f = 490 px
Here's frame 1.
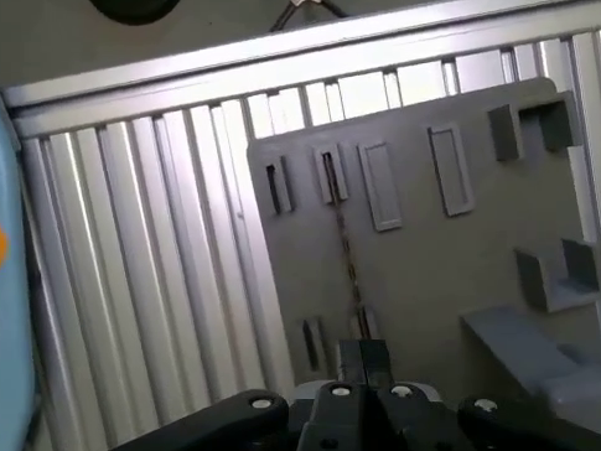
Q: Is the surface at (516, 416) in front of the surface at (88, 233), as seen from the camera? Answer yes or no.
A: Yes.
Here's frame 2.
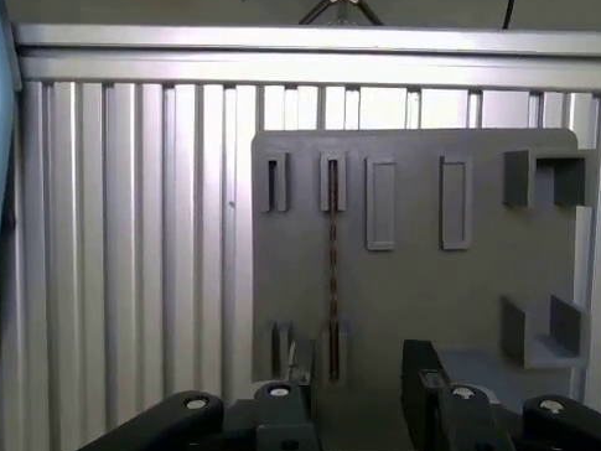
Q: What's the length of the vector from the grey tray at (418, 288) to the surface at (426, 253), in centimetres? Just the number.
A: 2.3
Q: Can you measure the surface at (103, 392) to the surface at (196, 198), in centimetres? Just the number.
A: 14.7
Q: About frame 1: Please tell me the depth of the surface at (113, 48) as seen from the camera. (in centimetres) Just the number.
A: 112.8
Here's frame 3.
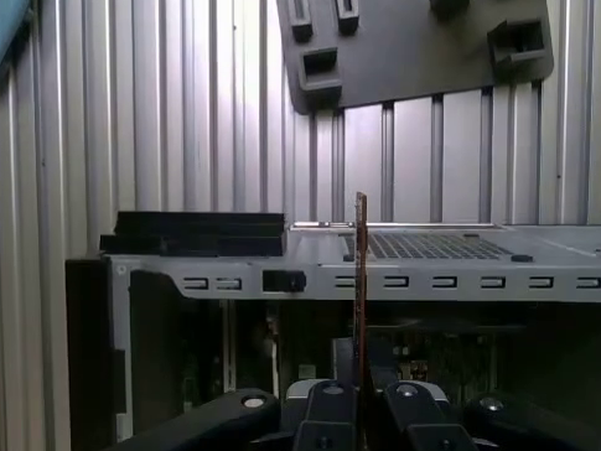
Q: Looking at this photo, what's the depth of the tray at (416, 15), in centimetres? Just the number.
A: 36.4
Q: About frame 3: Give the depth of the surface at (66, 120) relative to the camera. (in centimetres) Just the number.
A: 39.1
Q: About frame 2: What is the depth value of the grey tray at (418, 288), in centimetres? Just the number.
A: 31.4
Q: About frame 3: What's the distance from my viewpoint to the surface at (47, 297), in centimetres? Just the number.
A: 40.4
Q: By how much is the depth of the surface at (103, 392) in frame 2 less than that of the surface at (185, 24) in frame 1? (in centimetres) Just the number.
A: 76.7
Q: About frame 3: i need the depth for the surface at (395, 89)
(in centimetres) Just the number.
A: 37.2
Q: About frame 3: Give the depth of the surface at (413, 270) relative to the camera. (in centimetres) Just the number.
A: 22.1
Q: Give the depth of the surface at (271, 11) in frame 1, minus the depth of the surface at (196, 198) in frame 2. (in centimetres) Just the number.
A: 76.3
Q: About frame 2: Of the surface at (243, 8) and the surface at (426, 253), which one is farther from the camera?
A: surface at (243, 8)
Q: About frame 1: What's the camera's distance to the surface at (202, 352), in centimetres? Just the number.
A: 34.6
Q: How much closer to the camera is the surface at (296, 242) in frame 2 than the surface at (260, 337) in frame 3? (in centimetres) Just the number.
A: 6.8
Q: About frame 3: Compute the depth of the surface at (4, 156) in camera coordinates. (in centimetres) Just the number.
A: 39.3
